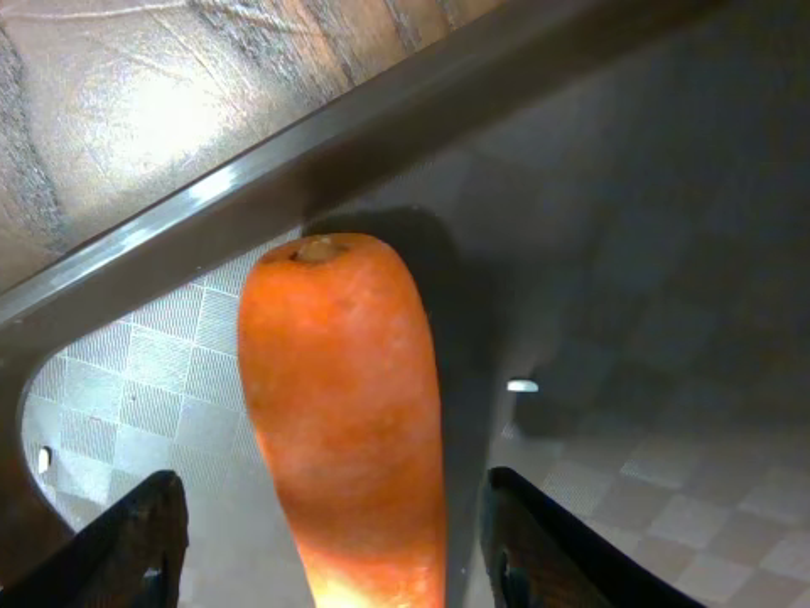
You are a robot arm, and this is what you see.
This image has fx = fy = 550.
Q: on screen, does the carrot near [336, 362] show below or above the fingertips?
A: above
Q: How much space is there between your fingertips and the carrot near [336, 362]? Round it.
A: 3 centimetres
